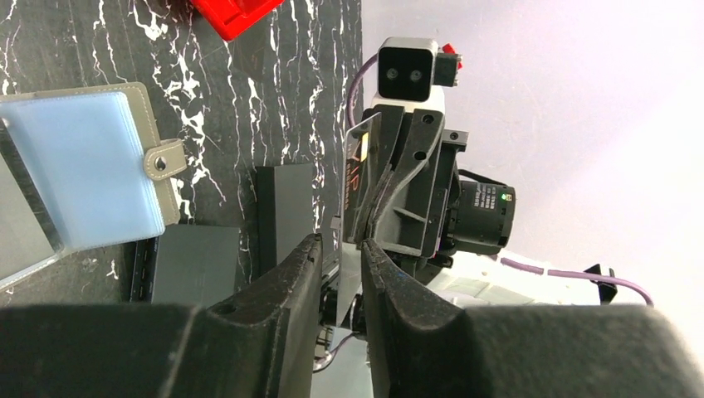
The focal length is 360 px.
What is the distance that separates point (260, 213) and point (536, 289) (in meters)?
0.322

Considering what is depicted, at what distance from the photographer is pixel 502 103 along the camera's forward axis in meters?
0.697

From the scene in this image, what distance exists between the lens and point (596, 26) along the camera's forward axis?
2.005 feet

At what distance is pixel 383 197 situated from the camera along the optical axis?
0.640 feet

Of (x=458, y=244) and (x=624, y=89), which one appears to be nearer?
(x=458, y=244)

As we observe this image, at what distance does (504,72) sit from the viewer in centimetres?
68.4

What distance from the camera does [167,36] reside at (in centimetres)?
30.3

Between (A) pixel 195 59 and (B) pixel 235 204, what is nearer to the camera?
(A) pixel 195 59

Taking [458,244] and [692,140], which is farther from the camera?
[692,140]

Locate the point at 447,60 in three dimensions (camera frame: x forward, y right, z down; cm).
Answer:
(26.2, 7.5, -10.5)

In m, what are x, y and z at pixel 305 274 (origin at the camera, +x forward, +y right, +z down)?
(0.099, -0.011, 0.020)

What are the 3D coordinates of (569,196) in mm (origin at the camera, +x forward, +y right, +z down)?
(687, 434, -11)

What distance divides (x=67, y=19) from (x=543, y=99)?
708mm

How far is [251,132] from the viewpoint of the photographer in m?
0.421

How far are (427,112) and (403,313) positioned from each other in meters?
0.202

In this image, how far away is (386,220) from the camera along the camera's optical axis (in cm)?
19.8

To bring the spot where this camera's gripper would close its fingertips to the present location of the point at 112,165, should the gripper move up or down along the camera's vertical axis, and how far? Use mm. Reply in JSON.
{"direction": "up", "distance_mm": 41}

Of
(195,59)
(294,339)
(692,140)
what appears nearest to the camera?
(294,339)

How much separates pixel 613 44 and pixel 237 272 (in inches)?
27.85

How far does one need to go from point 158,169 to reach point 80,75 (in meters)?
0.087

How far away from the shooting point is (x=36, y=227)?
0.210 metres

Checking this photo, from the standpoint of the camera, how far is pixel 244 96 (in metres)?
0.404

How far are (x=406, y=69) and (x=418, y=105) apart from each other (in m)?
0.028

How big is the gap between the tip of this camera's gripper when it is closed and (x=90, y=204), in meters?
0.176

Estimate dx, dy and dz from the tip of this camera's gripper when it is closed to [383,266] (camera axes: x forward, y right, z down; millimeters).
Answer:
(-43, 14, 1)

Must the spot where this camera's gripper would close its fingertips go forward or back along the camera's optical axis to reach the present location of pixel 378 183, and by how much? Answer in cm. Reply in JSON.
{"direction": "forward", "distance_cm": 5.7}

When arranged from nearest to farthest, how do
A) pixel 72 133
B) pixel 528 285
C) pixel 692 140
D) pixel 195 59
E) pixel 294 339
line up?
pixel 294 339 < pixel 72 133 < pixel 195 59 < pixel 528 285 < pixel 692 140
